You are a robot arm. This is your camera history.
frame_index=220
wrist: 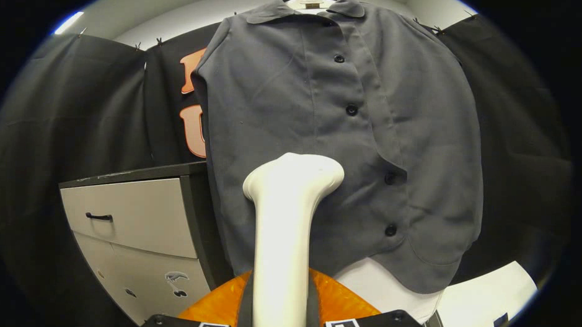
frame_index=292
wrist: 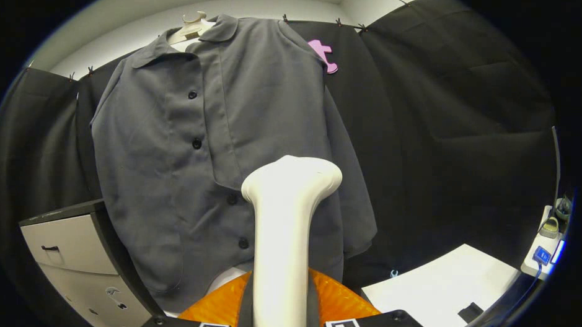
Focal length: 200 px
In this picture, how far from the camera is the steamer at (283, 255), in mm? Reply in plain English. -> That's 109 millimetres.
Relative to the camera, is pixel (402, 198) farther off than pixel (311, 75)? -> Yes.
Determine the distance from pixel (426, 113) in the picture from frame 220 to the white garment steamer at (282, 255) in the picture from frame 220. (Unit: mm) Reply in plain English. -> It comes to 279 millimetres.
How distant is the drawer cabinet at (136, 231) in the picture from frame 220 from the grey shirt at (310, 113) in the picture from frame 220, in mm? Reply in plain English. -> About 378 millimetres apart.
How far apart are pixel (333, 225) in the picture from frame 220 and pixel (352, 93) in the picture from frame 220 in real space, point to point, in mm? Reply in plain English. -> Roughly 201 millimetres.
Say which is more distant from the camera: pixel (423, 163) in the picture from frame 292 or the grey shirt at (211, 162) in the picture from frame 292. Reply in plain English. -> Pixel (423, 163) in the picture from frame 292 is farther.
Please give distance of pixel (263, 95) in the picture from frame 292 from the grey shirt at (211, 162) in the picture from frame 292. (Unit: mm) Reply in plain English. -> Around 144 millimetres, point to point.
